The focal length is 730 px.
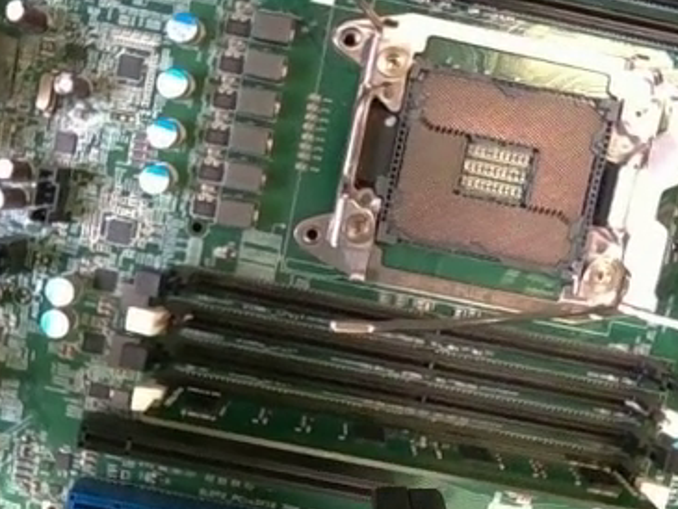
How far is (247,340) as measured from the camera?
211 mm

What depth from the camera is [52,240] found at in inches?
8.29

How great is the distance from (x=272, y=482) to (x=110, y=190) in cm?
9.5

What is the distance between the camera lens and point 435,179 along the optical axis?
0.206m

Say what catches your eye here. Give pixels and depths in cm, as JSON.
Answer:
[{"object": "empty CPU socket", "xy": [487, 166], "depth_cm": 20.7}, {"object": "ram", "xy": [496, 469], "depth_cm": 19.8}]

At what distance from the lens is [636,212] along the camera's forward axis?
0.660 ft

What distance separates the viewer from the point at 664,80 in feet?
0.666

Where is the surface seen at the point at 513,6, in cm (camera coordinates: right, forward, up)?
(4.8, 19.9, 6.9)

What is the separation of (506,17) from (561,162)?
4.4 centimetres

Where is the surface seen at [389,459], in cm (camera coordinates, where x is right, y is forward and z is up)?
(1.3, 18.9, -5.2)

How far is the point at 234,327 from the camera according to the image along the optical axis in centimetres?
20.8

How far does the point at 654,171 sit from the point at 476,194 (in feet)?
0.160

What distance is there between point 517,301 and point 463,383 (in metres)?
0.028

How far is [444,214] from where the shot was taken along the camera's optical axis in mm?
208

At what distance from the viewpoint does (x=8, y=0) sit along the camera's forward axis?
0.664 ft
